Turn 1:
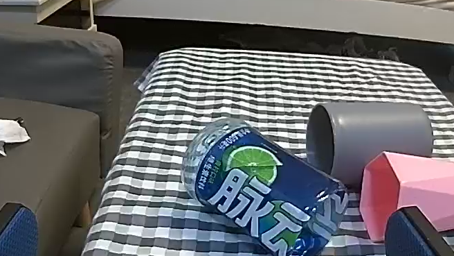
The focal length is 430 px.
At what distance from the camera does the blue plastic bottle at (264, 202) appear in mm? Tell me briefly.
262mm.
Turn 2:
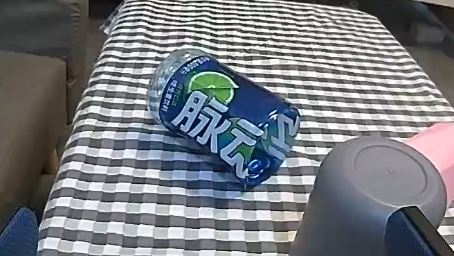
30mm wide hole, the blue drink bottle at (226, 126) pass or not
No.
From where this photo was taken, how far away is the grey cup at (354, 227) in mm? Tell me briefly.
175mm or so.
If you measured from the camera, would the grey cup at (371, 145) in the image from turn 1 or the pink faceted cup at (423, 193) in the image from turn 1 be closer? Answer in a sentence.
The pink faceted cup is closer to the camera.
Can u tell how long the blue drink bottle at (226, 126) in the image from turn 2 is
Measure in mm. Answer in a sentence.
I make the blue drink bottle at (226, 126) in the image from turn 2 about 122mm.
